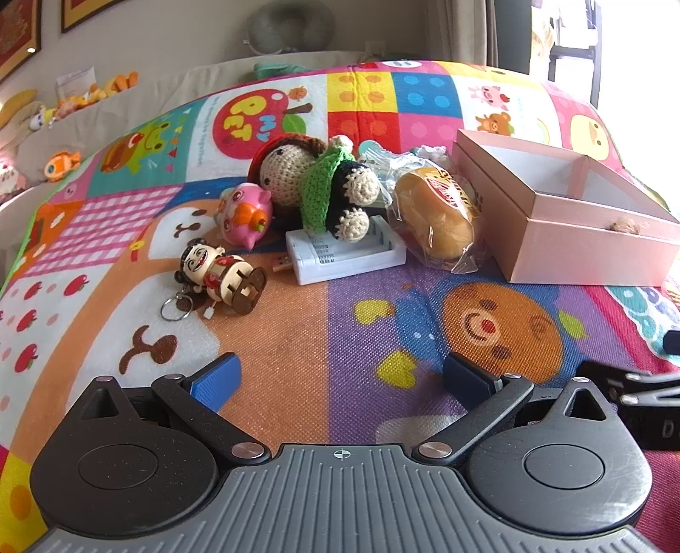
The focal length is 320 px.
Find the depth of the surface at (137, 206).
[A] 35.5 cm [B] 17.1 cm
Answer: [A]
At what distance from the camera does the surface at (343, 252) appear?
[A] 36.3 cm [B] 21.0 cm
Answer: [B]
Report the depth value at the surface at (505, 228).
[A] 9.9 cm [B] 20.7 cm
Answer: [B]
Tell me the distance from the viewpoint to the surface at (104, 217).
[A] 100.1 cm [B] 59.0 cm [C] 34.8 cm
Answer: [C]
